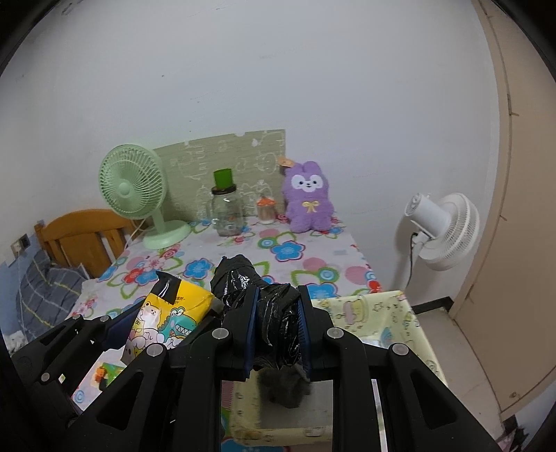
Query: how far is the point at (x=383, y=167) from the point at (x=342, y=92) in real life
(in cm)
Result: 29.3 cm
Query: Which is farther away in this picture, the point at (x=186, y=404) or the storage bin at (x=393, y=313)?
Result: the storage bin at (x=393, y=313)
Query: Say whether the point at (x=101, y=155) is located less than 100 cm from the camera that shot this.
Result: yes
Query: Identify the one closer to the camera: the point at (x=128, y=145) or the point at (x=223, y=102).
Result: the point at (x=128, y=145)
Query: Which sits in front relative to the camera, the point at (x=383, y=167) or the point at (x=342, y=92)?
Result: the point at (x=342, y=92)
